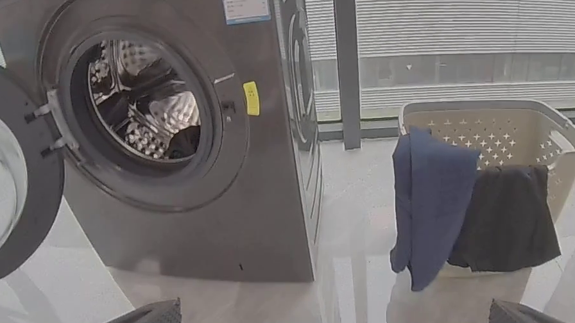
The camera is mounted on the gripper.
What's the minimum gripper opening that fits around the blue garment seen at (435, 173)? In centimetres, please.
Around 12.2 centimetres.
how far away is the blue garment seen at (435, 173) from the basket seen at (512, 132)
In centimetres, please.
Around 38.3 centimetres.
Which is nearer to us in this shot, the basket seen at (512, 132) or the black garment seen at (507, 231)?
The black garment.
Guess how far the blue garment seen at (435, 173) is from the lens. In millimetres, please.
Around 535 millimetres.
